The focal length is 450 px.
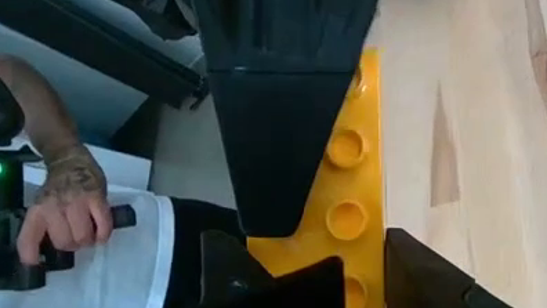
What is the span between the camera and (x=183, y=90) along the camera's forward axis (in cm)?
354.5

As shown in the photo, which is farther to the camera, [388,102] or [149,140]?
[149,140]

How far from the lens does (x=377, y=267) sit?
0.100 m

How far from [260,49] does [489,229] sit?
0.989ft

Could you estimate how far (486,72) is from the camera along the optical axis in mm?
368

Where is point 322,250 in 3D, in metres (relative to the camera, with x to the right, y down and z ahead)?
(0.011, 0.022, 0.101)

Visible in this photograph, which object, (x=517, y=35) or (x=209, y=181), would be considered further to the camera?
(x=209, y=181)

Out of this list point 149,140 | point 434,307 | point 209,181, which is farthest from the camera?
point 149,140

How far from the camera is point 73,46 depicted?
319.7 centimetres

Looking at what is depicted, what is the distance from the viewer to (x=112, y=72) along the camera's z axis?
11.203ft

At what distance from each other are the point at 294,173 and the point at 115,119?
171.88 inches

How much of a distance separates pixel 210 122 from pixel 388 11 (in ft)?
8.805

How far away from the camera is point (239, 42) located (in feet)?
0.288

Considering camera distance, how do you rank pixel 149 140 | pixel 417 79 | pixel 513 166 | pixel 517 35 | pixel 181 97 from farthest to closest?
pixel 149 140 > pixel 181 97 > pixel 417 79 > pixel 517 35 > pixel 513 166

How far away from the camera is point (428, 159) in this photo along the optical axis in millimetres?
395

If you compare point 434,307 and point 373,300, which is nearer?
point 434,307

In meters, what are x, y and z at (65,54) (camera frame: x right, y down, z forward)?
(-1.373, -0.664, 3.288)

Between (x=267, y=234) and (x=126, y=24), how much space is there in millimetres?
3386

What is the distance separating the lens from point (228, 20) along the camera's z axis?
87 millimetres

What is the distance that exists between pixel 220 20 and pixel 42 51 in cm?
379.8

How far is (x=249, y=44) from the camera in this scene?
8.8cm

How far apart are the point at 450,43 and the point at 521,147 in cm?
13.7

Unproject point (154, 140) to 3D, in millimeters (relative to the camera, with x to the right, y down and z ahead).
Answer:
(-991, -112, 4028)
